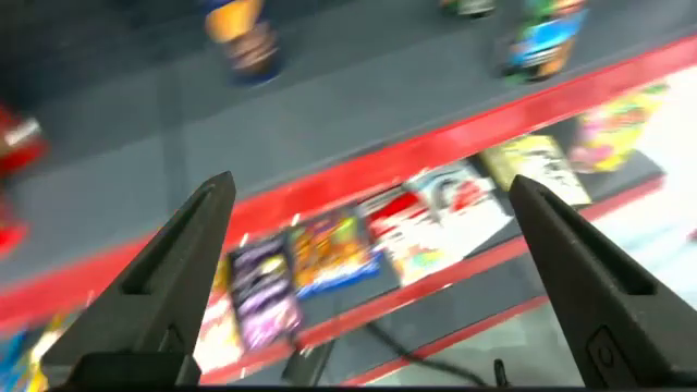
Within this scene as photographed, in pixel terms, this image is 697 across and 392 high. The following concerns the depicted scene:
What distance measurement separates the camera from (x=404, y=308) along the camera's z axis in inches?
41.26

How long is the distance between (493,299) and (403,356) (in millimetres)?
312

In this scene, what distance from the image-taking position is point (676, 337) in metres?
0.068

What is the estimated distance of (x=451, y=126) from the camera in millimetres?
364

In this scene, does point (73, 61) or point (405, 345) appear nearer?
point (73, 61)

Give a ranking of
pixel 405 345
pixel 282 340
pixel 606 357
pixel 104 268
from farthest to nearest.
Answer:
1. pixel 405 345
2. pixel 282 340
3. pixel 104 268
4. pixel 606 357

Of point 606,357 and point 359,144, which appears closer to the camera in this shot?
point 606,357

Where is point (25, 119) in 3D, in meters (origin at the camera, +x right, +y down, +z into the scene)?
(-0.449, -0.117, 0.485)

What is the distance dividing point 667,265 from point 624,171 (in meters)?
0.599

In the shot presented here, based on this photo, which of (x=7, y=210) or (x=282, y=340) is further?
(x=282, y=340)

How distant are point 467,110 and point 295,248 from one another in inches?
18.18

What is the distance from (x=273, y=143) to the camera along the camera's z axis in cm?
38.2

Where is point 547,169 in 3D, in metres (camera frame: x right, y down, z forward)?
(0.432, -0.075, 0.771)

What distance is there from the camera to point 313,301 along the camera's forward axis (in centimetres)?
69.0

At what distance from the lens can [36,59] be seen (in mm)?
462

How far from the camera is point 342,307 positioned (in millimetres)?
681

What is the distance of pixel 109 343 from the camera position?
0.218 feet

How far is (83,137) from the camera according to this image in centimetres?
44.0

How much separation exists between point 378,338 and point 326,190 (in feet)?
2.545

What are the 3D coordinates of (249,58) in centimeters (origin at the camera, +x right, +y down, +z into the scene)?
(-11.6, -17.0, 41.1)

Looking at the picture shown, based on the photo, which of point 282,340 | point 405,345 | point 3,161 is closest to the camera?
point 3,161

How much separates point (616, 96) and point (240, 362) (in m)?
0.706

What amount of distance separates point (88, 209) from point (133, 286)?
1.183 feet
